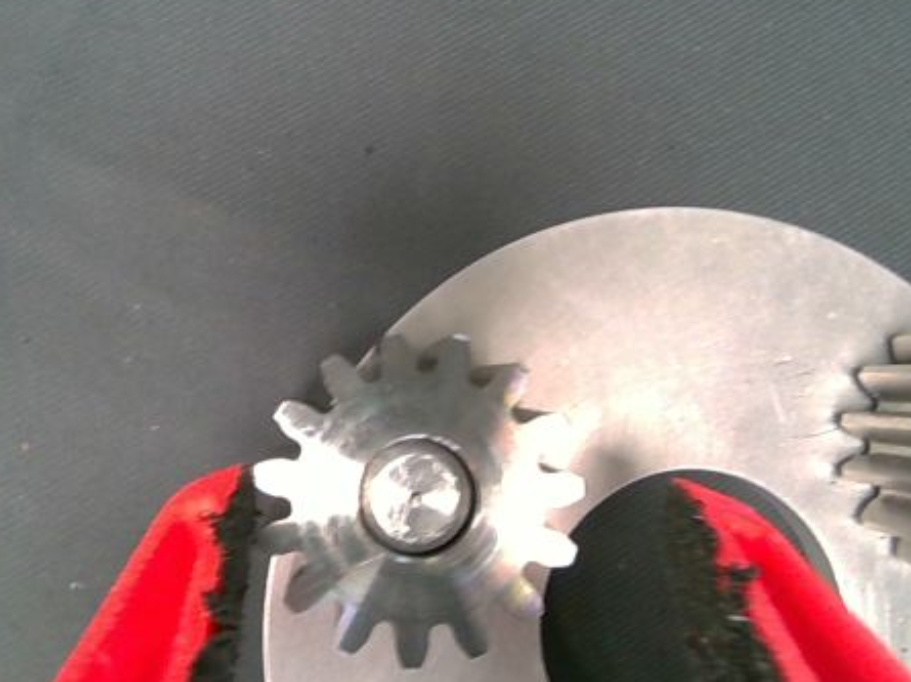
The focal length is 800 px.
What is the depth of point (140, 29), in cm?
13.0
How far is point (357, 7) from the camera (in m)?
0.133
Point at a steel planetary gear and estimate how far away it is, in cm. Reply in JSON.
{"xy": [420, 488], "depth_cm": 9.1}
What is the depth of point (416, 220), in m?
0.132
